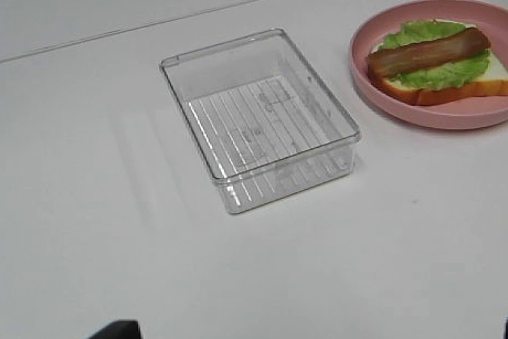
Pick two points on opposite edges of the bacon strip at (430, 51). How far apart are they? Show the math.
True size ≈ 12.6 cm
Edge pixels: (369, 67), (486, 38)
Apparent size = √((486 - 369)² + (67 - 38)²) = 121 px
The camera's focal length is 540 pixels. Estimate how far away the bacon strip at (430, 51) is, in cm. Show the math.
Distance from the camera = focal length × true size / apparent size = 540 × 12.6 / 121 = 56.2 cm
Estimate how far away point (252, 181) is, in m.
0.46
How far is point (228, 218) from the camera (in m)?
0.47
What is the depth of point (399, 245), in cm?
44.7
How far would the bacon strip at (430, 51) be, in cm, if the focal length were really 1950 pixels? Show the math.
Distance from the camera = focal length × true size / apparent size = 1950 × 12.6 / 121 = 203.1 cm
